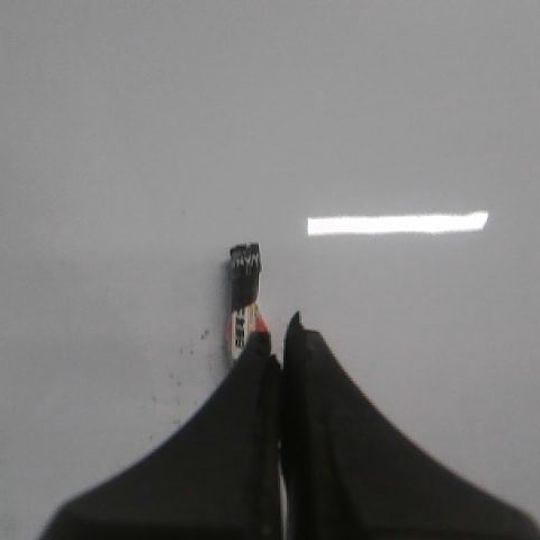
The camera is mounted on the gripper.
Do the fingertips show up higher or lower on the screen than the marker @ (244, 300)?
lower
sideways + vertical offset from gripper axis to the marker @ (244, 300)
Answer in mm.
left by 25 / down by 92
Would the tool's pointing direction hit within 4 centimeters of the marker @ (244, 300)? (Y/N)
N
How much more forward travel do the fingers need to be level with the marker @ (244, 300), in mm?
239
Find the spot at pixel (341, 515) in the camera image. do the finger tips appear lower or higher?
higher
